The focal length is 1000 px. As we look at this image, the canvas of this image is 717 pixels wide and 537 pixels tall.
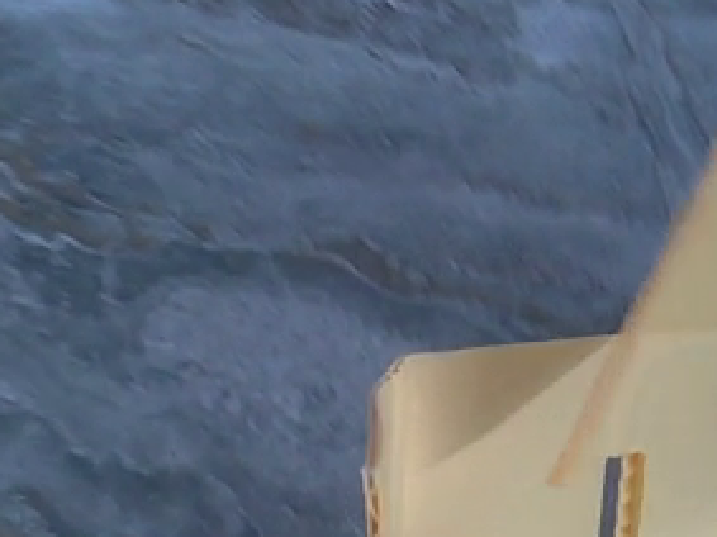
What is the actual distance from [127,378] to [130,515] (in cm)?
3.0

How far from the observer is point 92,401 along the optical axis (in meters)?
0.196

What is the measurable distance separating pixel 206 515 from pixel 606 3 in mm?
260

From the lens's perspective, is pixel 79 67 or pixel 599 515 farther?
pixel 79 67

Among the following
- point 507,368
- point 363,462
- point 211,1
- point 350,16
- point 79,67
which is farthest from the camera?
point 350,16

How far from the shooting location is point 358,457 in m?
0.212

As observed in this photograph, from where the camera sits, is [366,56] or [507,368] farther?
[366,56]

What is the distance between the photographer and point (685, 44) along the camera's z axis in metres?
0.378

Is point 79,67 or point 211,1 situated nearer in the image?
point 79,67

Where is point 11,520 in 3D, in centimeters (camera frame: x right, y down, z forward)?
(-6.3, 4.5, 17.5)

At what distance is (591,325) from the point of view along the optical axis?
26.7cm

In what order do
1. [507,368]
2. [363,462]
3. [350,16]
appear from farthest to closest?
1. [350,16]
2. [363,462]
3. [507,368]

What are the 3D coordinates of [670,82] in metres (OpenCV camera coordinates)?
(0.108, -0.064, 0.357)

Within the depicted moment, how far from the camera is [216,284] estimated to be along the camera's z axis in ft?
0.740

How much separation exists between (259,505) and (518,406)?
86 millimetres

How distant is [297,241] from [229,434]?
0.058 meters

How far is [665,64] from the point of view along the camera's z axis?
363 mm

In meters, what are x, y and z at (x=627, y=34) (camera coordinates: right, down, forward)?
(0.095, -0.082, 0.366)

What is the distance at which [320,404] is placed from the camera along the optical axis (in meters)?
0.217

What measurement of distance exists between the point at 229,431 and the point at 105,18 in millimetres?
120

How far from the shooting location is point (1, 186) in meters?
0.219

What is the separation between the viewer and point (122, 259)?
220 millimetres

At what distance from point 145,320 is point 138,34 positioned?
0.294 ft
